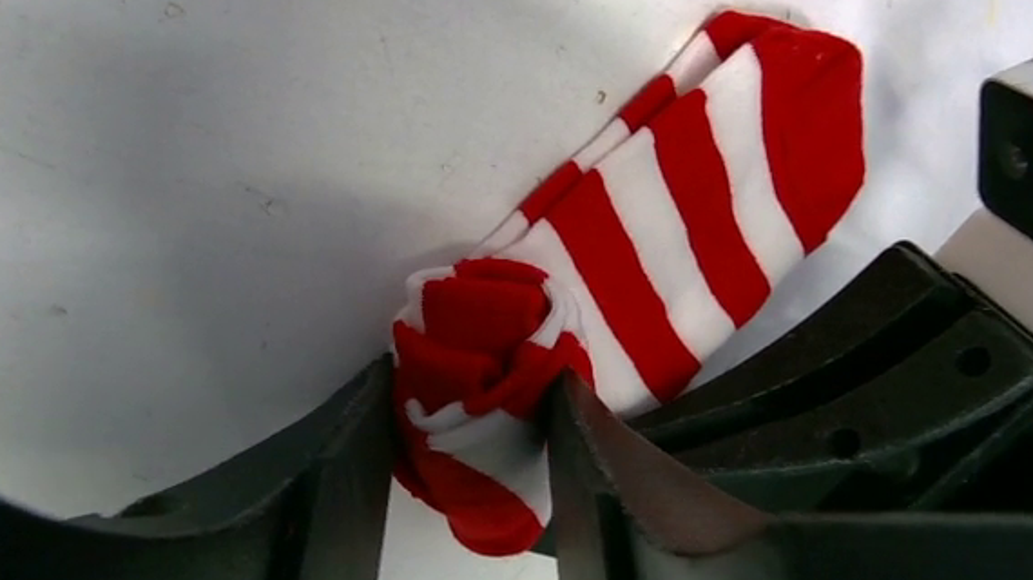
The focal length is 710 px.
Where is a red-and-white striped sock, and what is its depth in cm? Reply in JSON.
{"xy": [653, 243], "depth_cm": 17.8}
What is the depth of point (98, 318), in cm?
11.2
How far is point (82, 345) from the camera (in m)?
0.11
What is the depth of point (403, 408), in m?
0.14
